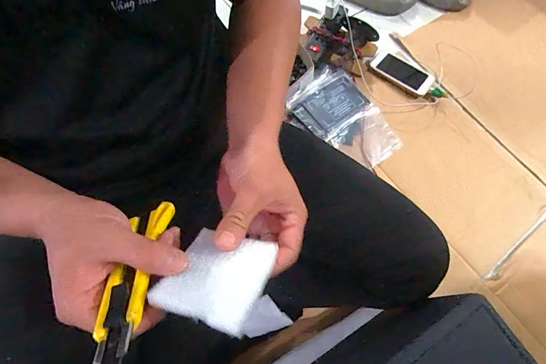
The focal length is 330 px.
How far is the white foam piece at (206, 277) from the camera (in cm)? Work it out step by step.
Edges: (148, 291), (244, 328)
True span ~ 7.5 cm
Span in pixels = sqrt((244 - 148)**2 + (328 - 291)**2) = 103 px
Depth = focal length * true span / span in pixels = 330 * 7.5 / 103 = 24.0 cm
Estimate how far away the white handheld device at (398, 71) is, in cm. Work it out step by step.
Edges: (374, 58), (430, 89)
True span ~ 16.5 cm
Span in pixels = sqrt((430 - 374)**2 + (89 - 58)**2) = 64 px
Depth = focal length * true span / span in pixels = 330 * 16.5 / 64 = 85.1 cm
